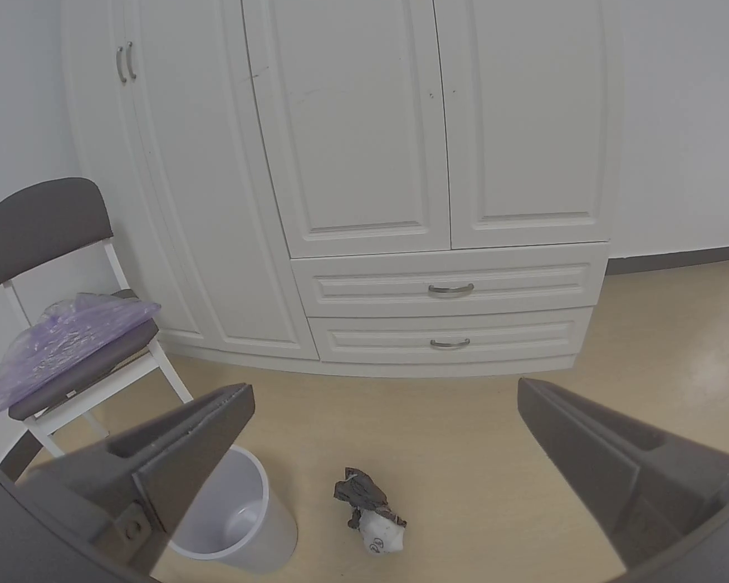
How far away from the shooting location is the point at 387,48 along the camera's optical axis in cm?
42.6

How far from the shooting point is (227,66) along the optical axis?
48.4cm

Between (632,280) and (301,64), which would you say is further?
(632,280)

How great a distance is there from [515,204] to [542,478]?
2.096ft

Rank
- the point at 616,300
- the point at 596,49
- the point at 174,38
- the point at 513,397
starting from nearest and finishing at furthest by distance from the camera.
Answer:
the point at 596,49, the point at 174,38, the point at 513,397, the point at 616,300

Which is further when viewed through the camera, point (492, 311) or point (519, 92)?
point (492, 311)

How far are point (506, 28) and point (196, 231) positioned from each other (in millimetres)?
896

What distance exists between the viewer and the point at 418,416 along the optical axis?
78.9 centimetres

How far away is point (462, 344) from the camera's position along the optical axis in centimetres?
78.3

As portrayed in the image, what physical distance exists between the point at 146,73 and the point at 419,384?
3.871 ft

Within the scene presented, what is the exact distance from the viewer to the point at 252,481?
55.5 centimetres

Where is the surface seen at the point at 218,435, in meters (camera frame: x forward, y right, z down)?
(0.075, -0.041, 0.042)

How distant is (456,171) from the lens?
1.764 ft

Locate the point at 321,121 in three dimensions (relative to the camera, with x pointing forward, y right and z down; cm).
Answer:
(52.9, -9.4, -34.7)

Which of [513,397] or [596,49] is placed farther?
[513,397]

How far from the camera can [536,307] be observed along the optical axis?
2.205 feet

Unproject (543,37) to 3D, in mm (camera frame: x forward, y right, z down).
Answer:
(351, 340, -467)

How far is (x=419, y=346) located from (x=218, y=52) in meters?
0.905

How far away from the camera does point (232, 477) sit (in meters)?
0.552

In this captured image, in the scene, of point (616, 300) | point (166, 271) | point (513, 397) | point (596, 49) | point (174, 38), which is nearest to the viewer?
point (596, 49)

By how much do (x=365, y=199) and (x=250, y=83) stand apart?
366mm

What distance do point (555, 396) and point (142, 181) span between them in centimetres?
100.1

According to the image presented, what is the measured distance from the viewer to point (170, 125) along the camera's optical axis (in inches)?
22.87
